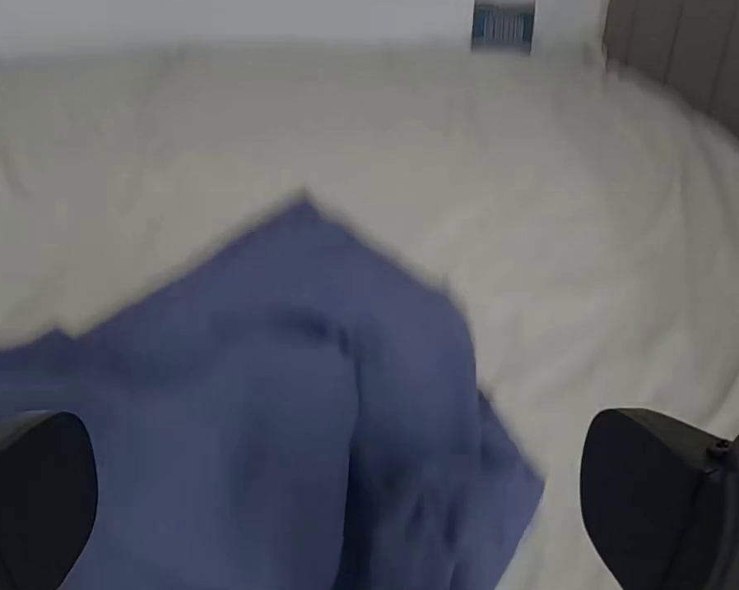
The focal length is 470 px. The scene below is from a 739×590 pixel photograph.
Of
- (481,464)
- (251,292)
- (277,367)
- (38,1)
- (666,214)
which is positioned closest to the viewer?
(481,464)

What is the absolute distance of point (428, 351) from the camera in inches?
15.41

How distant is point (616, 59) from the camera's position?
96.0cm

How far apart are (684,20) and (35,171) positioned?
3.947ft

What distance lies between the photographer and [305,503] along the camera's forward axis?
0.970 feet

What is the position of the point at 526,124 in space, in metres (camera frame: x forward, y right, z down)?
(0.704, 0.262, -0.271)

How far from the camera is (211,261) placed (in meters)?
0.45

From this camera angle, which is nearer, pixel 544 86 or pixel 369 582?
pixel 369 582

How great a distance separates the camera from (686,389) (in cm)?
36.3

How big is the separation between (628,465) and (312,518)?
0.819ft

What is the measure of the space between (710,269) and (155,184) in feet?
2.27

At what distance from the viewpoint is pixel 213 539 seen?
269mm

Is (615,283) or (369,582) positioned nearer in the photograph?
(369,582)

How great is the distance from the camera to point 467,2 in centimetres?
102.7

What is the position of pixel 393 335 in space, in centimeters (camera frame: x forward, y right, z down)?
(40.1, 2.1, 3.5)

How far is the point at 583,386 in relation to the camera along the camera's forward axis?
1.231 ft

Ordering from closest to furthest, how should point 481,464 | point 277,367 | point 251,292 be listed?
point 481,464 → point 277,367 → point 251,292

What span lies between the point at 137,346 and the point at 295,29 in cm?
99.9

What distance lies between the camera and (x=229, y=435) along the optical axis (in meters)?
0.32

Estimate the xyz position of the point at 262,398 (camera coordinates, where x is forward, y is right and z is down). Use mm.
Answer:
(350, -80, 81)

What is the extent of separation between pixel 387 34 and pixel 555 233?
33.44 inches

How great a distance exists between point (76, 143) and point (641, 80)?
1.15m

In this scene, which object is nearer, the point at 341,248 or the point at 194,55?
the point at 341,248
